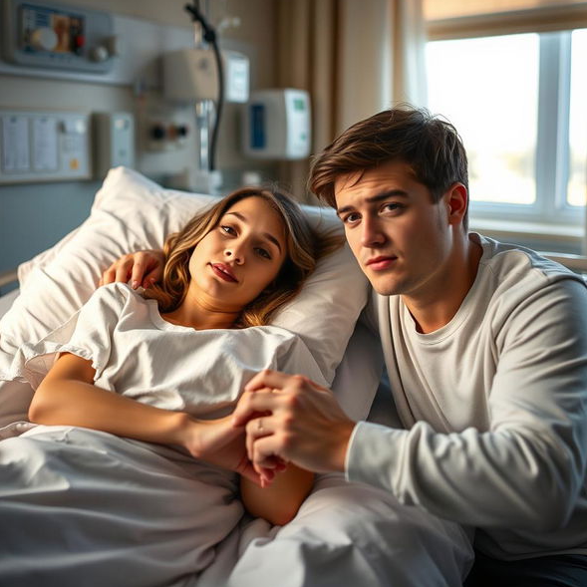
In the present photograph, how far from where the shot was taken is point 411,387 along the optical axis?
55.4 inches

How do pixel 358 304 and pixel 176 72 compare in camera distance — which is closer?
pixel 358 304

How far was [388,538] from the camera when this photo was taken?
1067 mm

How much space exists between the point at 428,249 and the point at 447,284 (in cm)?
9

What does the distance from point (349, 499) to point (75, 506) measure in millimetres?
429

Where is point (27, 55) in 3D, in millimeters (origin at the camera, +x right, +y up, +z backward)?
(-874, 783, -2338)

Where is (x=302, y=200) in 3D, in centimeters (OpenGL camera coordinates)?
(4, 45, -341)

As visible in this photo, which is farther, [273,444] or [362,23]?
[362,23]

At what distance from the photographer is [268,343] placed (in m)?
1.40

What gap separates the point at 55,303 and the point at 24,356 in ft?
0.71

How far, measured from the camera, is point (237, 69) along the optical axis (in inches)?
117

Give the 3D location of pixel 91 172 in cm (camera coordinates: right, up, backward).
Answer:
(-76, 45, -267)

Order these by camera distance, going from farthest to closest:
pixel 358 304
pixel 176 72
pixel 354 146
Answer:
pixel 176 72
pixel 358 304
pixel 354 146

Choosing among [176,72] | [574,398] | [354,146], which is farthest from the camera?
[176,72]

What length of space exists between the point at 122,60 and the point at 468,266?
190 centimetres

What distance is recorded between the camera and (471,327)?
127 cm

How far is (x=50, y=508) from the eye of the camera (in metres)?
1.05

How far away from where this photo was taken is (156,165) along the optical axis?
9.67 ft

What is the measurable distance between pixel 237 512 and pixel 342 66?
241 cm

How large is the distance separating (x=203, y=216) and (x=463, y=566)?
3.11ft

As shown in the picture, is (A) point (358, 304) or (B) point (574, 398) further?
(A) point (358, 304)

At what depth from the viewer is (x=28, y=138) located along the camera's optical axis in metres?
2.42

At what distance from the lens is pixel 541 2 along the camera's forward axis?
9.23ft
